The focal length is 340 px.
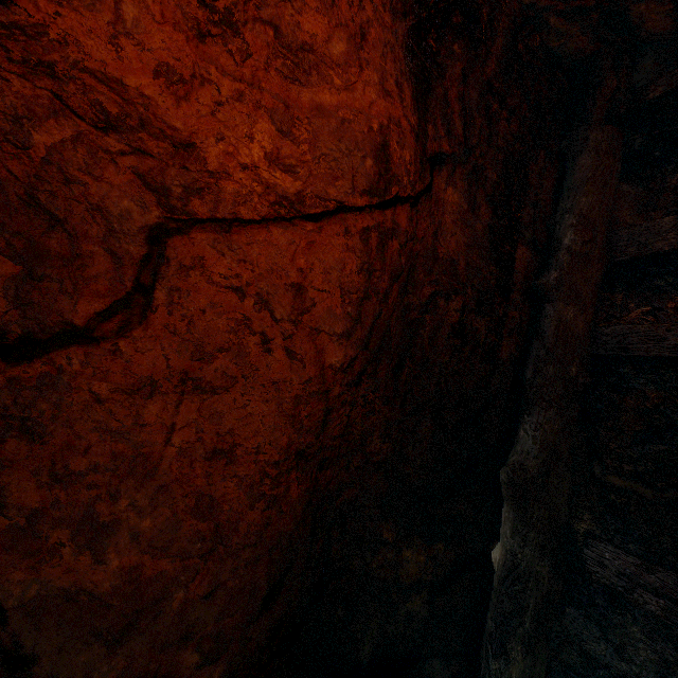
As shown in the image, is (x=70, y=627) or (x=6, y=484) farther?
(x=6, y=484)

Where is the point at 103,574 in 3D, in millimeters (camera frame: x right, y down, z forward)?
(-748, 748, 1076)

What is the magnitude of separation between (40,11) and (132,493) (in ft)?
5.41

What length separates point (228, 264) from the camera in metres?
1.37

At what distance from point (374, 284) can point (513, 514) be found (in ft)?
5.87

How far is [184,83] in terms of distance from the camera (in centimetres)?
132

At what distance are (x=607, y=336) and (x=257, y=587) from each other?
8.25 feet

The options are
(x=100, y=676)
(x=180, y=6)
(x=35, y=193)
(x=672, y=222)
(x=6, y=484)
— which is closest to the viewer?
(x=100, y=676)

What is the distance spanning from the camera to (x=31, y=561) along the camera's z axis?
1.05m

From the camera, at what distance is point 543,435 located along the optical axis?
221 centimetres

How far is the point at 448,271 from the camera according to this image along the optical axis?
2324mm

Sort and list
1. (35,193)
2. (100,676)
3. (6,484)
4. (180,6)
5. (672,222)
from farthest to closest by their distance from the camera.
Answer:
(672,222)
(180,6)
(35,193)
(6,484)
(100,676)

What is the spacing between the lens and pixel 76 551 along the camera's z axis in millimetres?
1078

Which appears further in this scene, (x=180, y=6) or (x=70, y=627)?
(x=180, y=6)

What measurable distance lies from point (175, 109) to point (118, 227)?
1.68 ft

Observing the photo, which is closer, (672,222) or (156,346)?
(156,346)

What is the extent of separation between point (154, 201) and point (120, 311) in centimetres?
44

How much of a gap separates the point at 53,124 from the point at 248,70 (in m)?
0.74

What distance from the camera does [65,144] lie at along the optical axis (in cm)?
118

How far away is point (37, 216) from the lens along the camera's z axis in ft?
3.89

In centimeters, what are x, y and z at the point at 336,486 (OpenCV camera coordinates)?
(-1, 80, 183)

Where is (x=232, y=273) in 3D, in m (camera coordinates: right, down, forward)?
(-0.43, -0.26, 1.38)

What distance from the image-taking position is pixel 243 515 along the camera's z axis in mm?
1277
